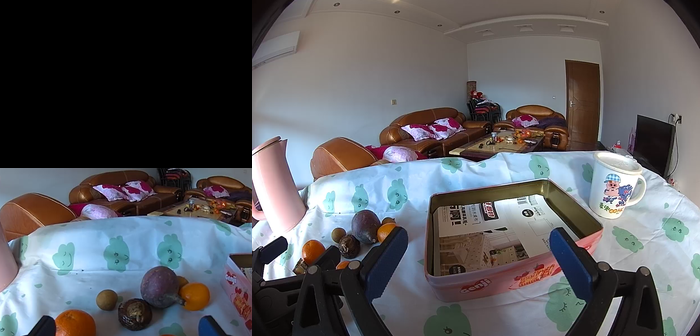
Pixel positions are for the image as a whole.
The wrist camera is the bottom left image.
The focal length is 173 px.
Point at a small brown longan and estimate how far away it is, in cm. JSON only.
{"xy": [107, 299], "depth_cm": 20.6}
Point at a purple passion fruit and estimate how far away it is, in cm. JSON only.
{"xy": [160, 287], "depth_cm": 18.7}
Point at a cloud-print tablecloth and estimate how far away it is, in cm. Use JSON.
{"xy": [81, 250], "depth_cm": 30.0}
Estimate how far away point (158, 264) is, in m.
0.287
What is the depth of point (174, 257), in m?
0.289
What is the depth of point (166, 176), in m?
3.539
